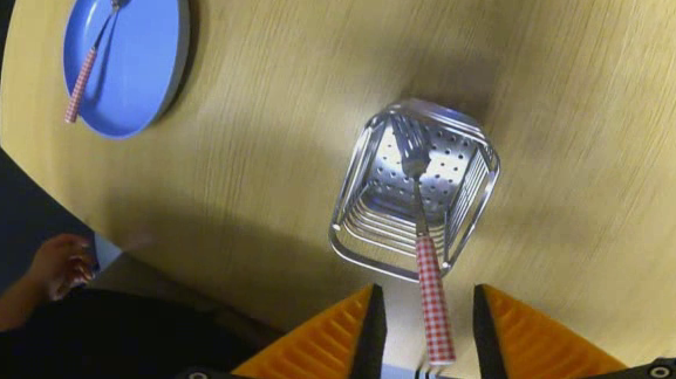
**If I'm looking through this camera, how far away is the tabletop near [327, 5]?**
roughly 26.6 centimetres

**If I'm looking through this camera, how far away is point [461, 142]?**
roughly 25.3 centimetres

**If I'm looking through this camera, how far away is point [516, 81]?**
roughly 24.1 centimetres

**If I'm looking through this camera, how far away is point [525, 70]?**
roughly 23.6 centimetres

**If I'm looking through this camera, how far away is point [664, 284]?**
roughly 25.7 centimetres

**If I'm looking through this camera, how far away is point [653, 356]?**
roughly 28.9 centimetres

